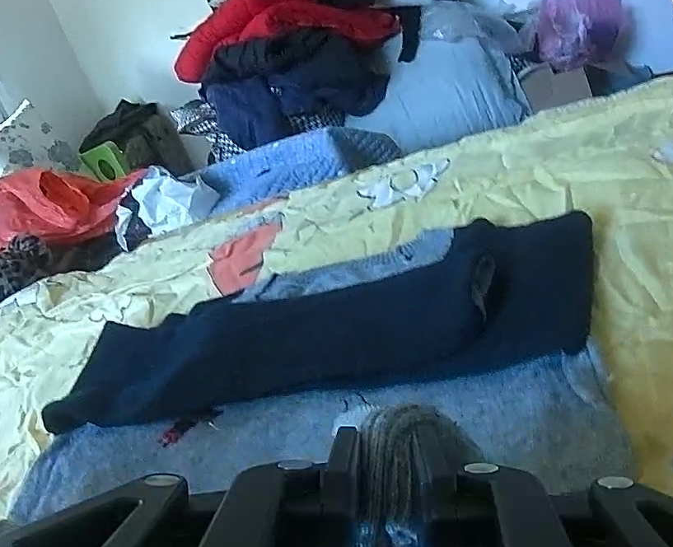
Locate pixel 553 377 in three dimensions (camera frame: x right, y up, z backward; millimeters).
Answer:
(116, -56, -311)

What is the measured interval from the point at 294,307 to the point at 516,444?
235 mm

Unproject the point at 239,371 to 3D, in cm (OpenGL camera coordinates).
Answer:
(-7.1, -7.1, -44.0)

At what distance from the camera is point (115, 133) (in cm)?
270.1

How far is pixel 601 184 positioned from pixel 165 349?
1.330ft

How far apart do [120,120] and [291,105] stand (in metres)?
1.367

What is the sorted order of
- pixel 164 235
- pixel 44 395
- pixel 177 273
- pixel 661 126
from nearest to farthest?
pixel 661 126
pixel 44 395
pixel 177 273
pixel 164 235

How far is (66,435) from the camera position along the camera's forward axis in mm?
474

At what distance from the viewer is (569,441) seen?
0.264 meters

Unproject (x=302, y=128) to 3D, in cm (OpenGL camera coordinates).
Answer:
(-10.5, 43.4, -181.1)

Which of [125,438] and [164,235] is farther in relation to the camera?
[164,235]

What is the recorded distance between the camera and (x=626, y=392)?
0.279 meters

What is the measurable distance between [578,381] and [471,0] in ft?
7.265

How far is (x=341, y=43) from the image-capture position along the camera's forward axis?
5.704ft

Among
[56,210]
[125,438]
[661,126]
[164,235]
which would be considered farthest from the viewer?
[56,210]

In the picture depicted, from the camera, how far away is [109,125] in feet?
9.015

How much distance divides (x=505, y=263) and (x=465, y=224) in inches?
4.34

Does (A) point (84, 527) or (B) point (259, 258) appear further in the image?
(B) point (259, 258)

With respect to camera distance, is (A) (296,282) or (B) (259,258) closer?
(A) (296,282)

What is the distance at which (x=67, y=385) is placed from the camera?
0.574 meters

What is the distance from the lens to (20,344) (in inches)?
27.29

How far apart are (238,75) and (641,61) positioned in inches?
58.75

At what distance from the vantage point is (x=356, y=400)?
1.214 feet
